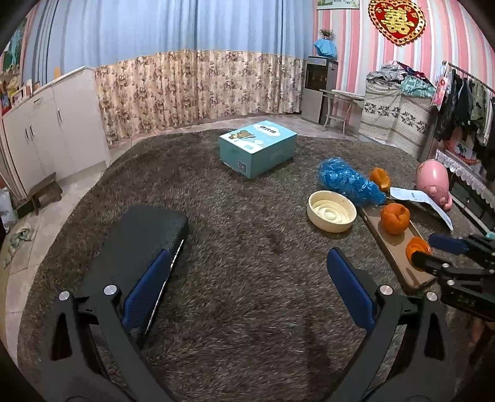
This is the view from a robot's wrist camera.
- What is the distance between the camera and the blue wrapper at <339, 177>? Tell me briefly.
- Approximately 227 millimeters.
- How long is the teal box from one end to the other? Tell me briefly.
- 125 millimeters end to end.
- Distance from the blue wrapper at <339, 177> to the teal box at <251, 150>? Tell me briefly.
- Straight line: 122 millimeters.
